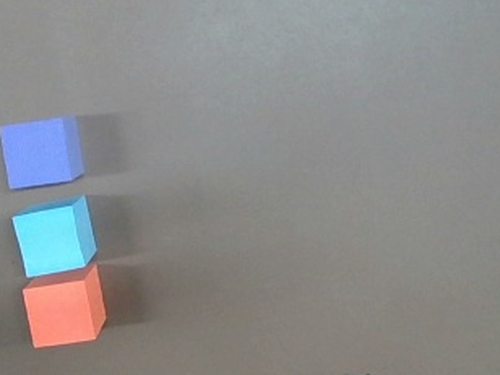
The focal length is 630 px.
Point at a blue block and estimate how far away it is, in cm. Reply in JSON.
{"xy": [54, 231], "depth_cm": 60.2}
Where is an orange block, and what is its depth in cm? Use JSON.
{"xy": [64, 302], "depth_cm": 60.5}
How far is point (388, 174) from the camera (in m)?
0.64
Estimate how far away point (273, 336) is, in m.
0.67
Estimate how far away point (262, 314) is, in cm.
66.3
